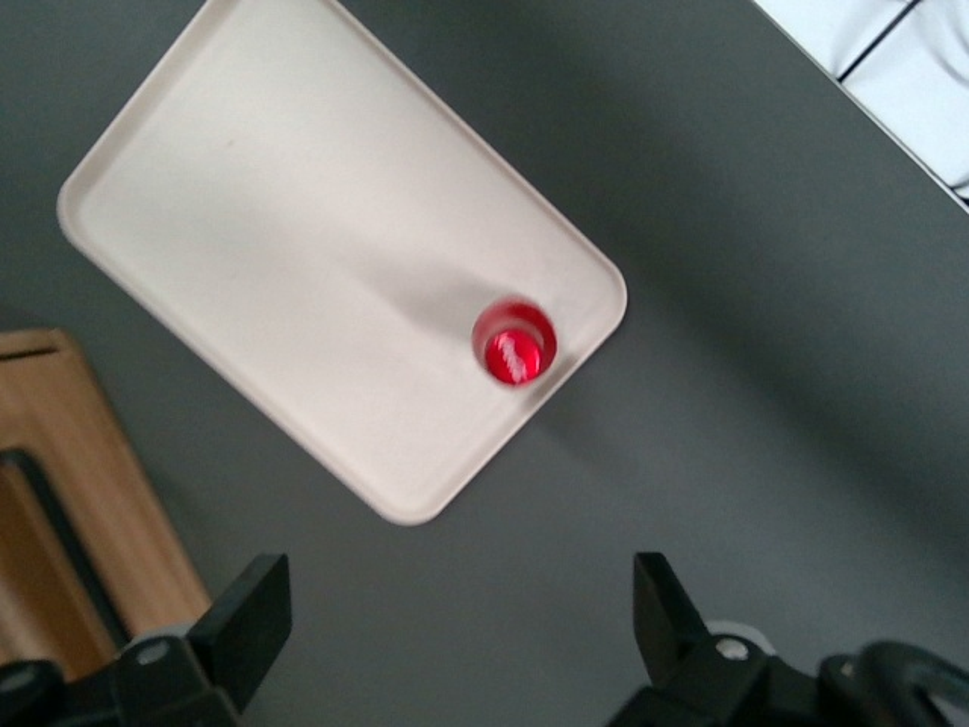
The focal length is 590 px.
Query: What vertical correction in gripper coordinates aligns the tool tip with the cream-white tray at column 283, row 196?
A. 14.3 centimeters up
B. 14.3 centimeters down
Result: A. 14.3 centimeters up
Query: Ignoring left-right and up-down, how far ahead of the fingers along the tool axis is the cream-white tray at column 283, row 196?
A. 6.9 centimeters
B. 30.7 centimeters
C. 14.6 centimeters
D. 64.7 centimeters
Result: B. 30.7 centimeters
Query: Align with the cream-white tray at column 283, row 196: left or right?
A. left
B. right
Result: A. left
